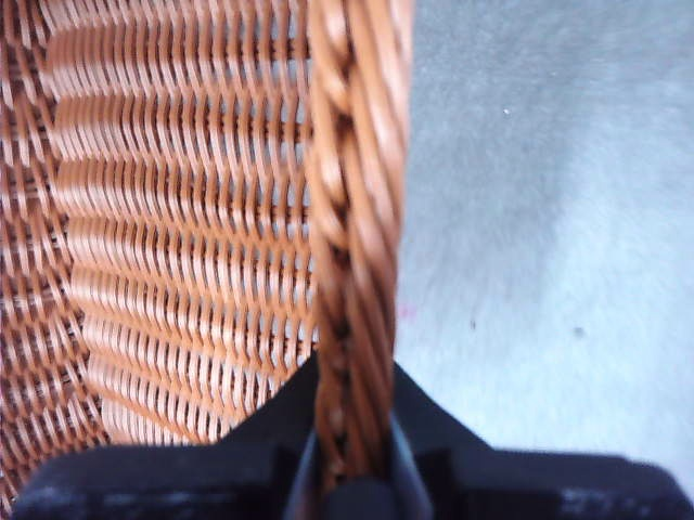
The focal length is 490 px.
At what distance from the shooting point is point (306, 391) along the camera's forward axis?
0.322 ft

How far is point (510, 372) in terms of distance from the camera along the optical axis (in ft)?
0.88

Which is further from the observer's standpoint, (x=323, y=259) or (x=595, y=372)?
(x=595, y=372)

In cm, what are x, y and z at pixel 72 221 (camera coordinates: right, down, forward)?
(-13.0, -1.7, 22.6)

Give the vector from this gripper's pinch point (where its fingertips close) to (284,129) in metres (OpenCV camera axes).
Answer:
(-0.024, -0.070, 0.034)

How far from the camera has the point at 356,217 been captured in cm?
8.0

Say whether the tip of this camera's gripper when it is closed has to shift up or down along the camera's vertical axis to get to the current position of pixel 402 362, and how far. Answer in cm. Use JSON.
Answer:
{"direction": "down", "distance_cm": 3.4}

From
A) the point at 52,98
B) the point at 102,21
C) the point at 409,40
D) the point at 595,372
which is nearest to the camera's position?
the point at 409,40

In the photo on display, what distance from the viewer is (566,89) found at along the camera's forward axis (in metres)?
0.23

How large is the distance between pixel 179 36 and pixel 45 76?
8.1 centimetres

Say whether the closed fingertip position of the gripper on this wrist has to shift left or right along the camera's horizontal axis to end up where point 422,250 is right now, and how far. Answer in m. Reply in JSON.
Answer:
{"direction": "right", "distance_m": 0.036}

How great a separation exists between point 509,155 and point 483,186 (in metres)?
0.02

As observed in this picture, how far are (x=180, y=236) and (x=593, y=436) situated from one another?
234 millimetres

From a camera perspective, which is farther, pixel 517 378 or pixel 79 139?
pixel 517 378

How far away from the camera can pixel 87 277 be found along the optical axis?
0.23 metres

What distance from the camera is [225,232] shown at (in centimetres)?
18.6

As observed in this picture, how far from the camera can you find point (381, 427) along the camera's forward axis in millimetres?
87

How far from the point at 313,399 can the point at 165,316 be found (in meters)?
0.13

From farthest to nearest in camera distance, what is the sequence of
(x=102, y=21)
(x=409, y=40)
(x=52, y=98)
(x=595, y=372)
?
(x=595, y=372), (x=52, y=98), (x=102, y=21), (x=409, y=40)

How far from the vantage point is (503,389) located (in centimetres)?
27.0

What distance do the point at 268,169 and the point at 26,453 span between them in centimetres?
18.9

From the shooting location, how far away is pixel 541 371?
0.863 feet

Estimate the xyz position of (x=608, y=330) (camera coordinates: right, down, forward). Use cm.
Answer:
(12.9, 3.7, 25.1)

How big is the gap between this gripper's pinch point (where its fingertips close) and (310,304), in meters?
0.04

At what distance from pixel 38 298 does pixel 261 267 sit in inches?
4.98

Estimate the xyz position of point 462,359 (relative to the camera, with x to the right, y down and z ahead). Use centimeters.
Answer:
(5.9, 5.6, 27.1)

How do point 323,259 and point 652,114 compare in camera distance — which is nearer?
point 323,259
